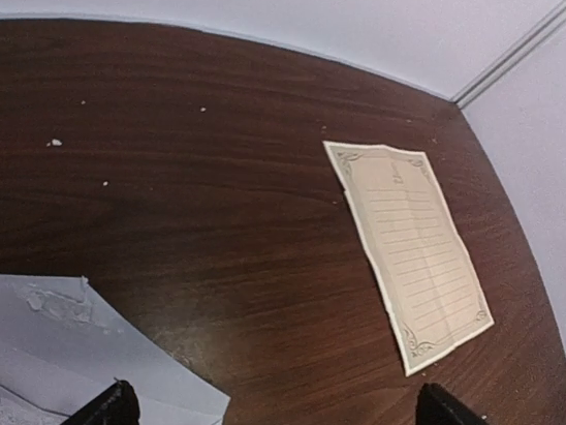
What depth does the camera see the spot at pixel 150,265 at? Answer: 22.3 centimetres or so.
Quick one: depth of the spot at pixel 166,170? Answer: Close to 26.4 centimetres.
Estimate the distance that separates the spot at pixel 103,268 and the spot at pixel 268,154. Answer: Approximately 18.3 centimetres.
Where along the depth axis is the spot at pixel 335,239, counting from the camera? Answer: Depth: 31.6 centimetres.
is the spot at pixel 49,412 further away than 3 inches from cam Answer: yes
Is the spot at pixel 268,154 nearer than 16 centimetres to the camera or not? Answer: no
